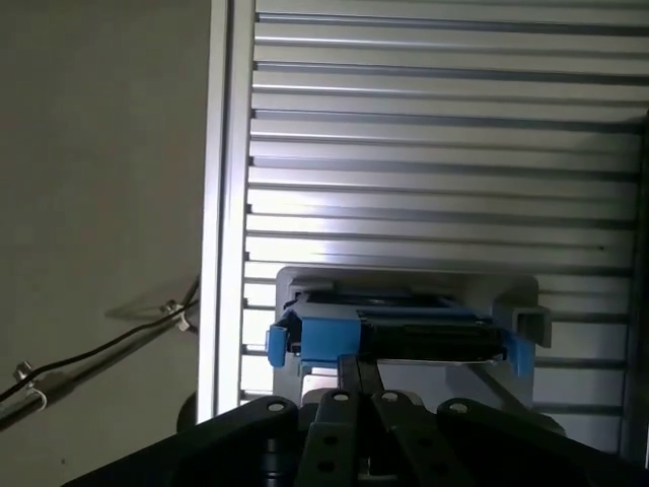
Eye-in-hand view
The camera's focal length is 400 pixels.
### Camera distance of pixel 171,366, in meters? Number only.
1.145

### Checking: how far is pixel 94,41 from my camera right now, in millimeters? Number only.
1154

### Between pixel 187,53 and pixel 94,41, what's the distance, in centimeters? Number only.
27.6

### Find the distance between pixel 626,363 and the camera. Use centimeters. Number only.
33.3

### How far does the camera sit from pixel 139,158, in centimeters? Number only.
115.1

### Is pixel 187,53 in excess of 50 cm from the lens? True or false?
true

